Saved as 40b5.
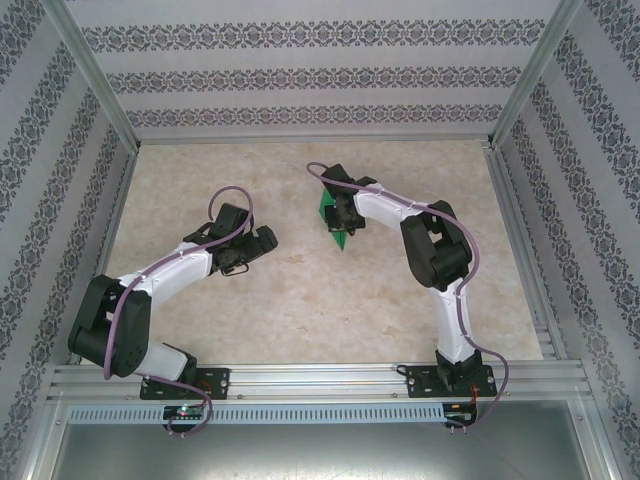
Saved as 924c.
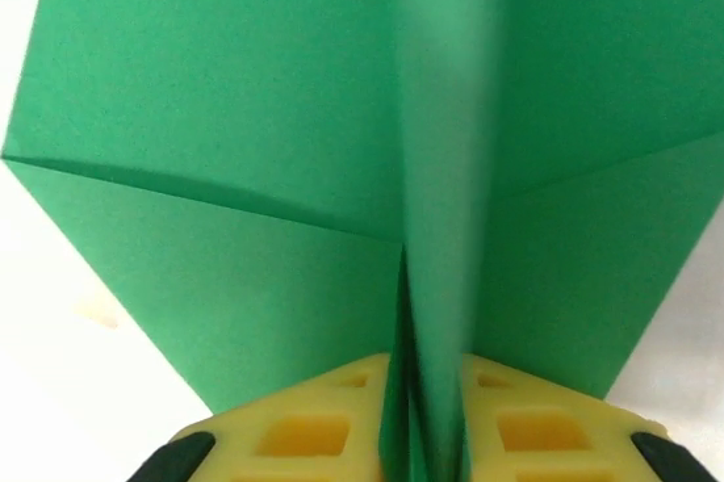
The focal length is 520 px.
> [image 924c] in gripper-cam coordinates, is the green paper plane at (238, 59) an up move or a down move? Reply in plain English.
The answer is up.
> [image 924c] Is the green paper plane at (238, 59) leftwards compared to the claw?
yes
